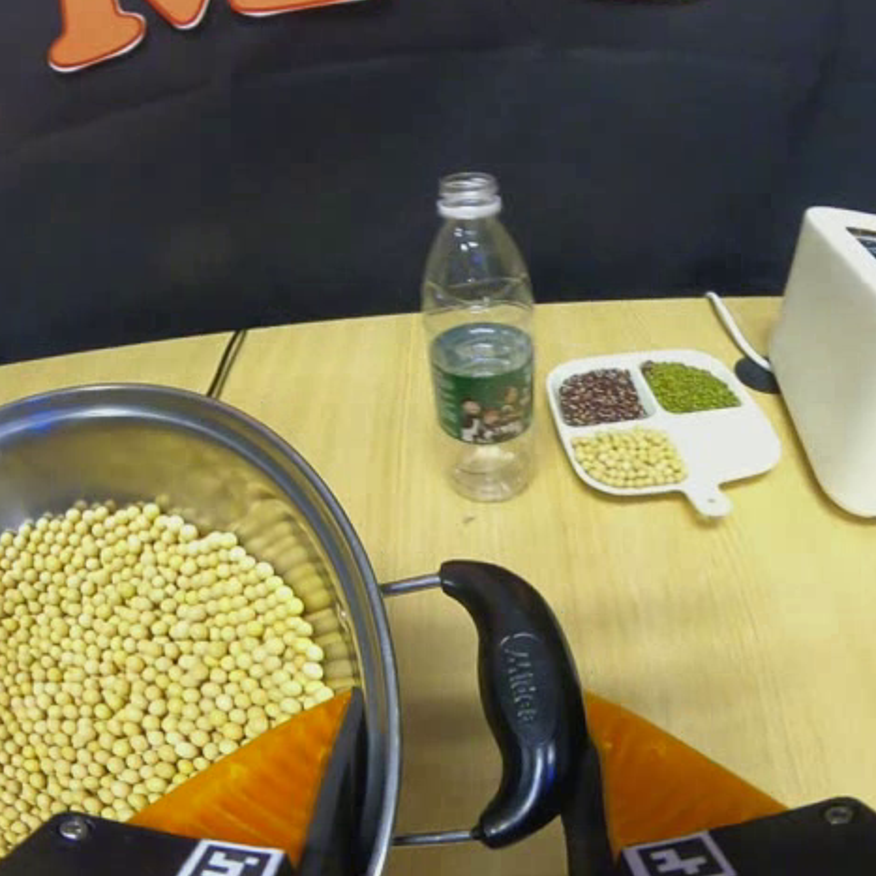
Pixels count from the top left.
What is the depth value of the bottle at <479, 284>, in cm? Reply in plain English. In camera coordinates, the bottle at <479, 284> has a depth of 29 centimetres.
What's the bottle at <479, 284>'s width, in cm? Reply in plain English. The real width of the bottle at <479, 284> is roughly 5 centimetres.
